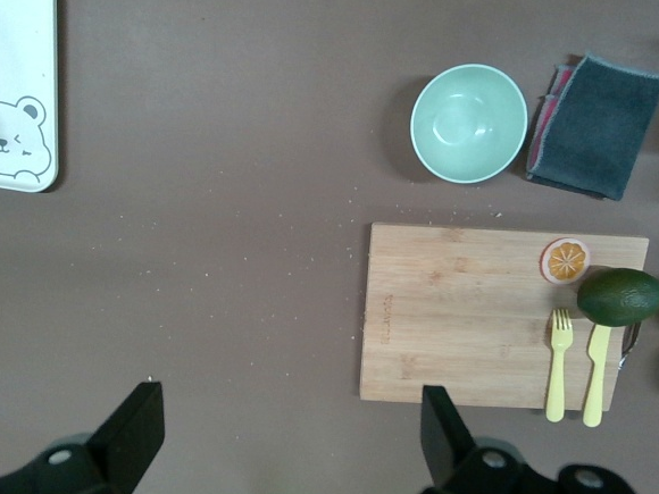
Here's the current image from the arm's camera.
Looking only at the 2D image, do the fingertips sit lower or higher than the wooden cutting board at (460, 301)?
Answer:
Lower.
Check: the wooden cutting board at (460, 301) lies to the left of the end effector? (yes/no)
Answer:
No.
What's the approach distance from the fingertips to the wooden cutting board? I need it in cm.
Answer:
Roughly 36.7 cm.
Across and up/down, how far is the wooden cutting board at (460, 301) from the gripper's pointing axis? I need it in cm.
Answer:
Right by 18.1 cm, then down by 6.4 cm.
